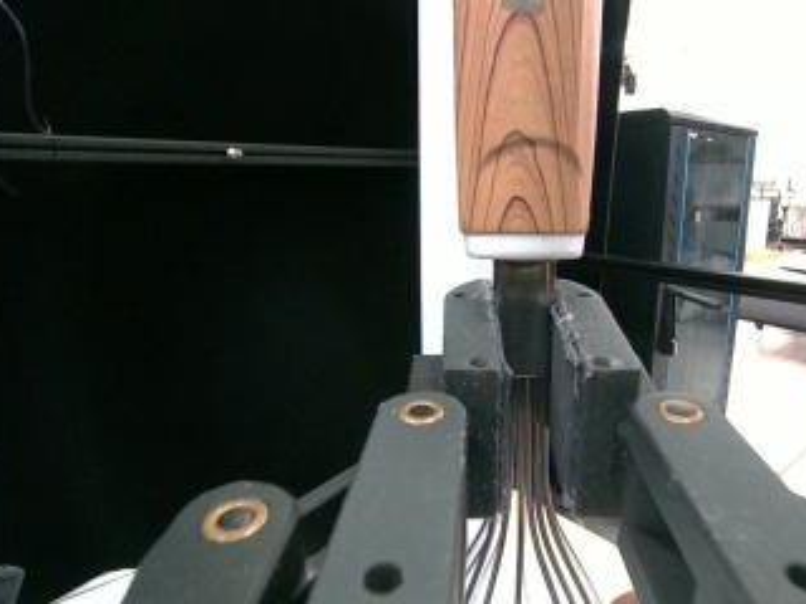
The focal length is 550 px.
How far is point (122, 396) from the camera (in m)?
1.027
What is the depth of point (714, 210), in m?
1.647
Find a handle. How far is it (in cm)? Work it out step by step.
Location: (525, 41)
Endpoints: (457, 129), (593, 129)
Size in the image = 593 − 457 = 136 px
Actual size ≈ 2.2 cm
Distance from the camera = focal length × actual size / size in the image = 550 × 2.2 / 136 = 8.9 cm
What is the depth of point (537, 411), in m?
0.098
